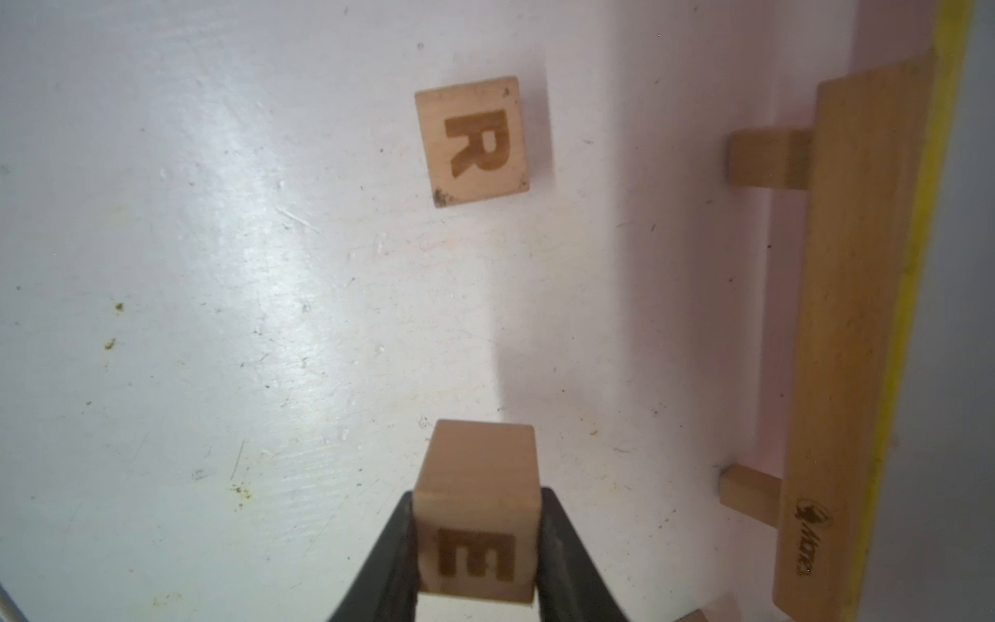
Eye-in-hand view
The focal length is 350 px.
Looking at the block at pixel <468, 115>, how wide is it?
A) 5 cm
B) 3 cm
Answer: B) 3 cm
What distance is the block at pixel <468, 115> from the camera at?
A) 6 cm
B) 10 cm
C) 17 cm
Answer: B) 10 cm
